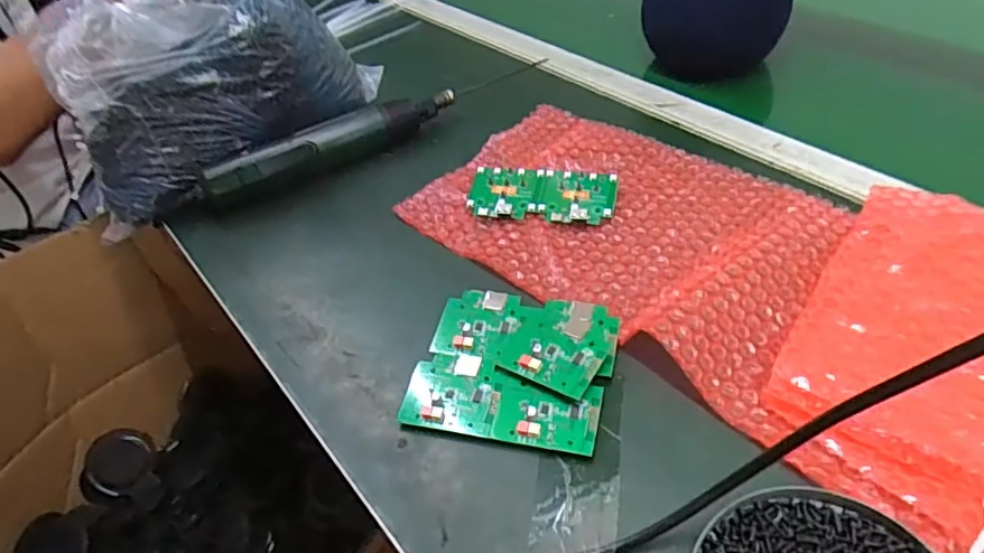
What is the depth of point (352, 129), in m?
0.56
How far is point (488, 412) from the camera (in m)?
0.37
